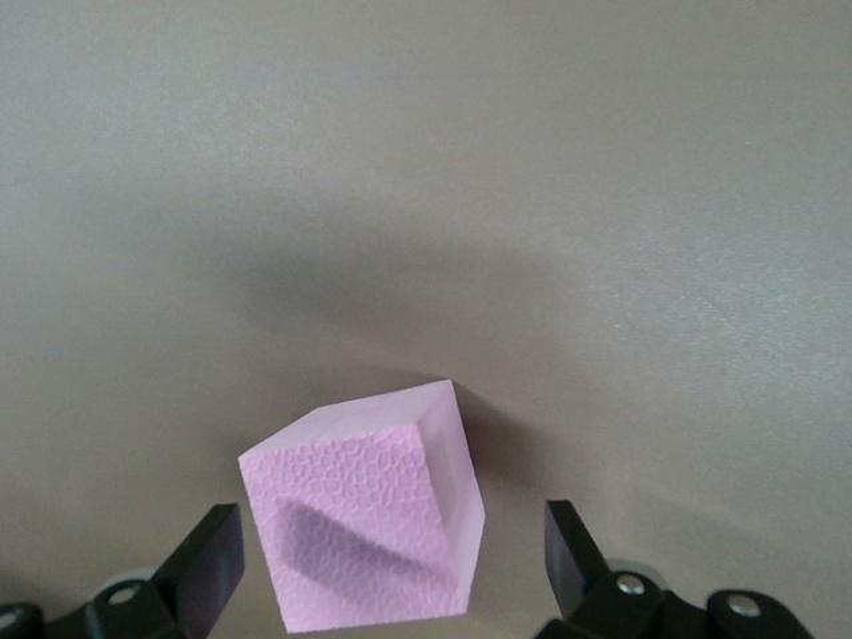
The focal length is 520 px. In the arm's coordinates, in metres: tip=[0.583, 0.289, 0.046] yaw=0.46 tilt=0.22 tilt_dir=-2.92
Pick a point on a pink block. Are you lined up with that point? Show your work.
Pink block: pixel (366, 534)
Where the gripper would land: (395, 509)
Offset right in the picture ≈ -0.006 m
Offset up in the picture ≈ -0.004 m
Picture right, in the arm's axes = (cos(yaw), sin(yaw)) = (cos(0.46), sin(0.46)) = (0.896, 0.444)
Picture up, in the arm's axes = (-sin(yaw), cos(yaw)) = (-0.444, 0.896)
Move = offset right * picture right + offset up * picture up = -0.006 * (0.896, 0.444) + (-0.004) * (-0.444, 0.896) = (-0.004, -0.006) m
Target = tip + move = (0.583, 0.289) + (-0.004, -0.006) = (0.579, 0.283) m
Length of the move = sqrt((-0.004)^2 + (-0.006)^2) = 0.007 m
Lined up (within 0.02 m)? 0.007 < 0.02, so yes
